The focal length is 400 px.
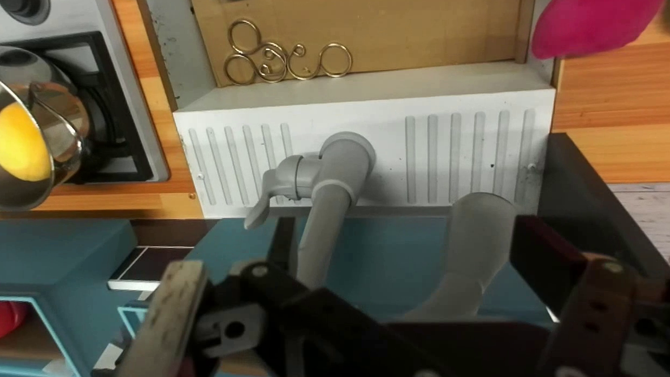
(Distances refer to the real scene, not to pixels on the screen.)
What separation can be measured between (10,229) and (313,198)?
31.8cm

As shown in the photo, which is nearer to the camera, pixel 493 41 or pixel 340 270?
pixel 340 270

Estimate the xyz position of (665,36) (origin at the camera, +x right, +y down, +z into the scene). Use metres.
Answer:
(0.230, -0.106, 0.276)

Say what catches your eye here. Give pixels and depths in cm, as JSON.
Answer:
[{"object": "faucet", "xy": [344, 161], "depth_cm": 32.5}]

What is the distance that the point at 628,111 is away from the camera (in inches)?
12.01

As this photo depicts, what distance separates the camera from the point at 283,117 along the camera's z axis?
35.8 centimetres

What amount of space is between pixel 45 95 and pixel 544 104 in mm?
389

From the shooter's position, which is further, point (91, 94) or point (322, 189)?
point (91, 94)

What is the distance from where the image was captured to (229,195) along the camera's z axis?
1.337 feet

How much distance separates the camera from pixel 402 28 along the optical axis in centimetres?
40.3

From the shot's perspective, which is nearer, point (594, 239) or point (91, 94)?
point (594, 239)

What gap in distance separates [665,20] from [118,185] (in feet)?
1.62

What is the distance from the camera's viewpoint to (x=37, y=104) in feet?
0.97

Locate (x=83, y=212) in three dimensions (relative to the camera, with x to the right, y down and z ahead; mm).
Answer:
(-286, 27, 452)

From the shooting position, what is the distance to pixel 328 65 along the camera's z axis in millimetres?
433

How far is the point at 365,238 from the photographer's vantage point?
1.010ft

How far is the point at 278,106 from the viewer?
1.167 feet

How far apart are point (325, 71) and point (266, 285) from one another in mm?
361
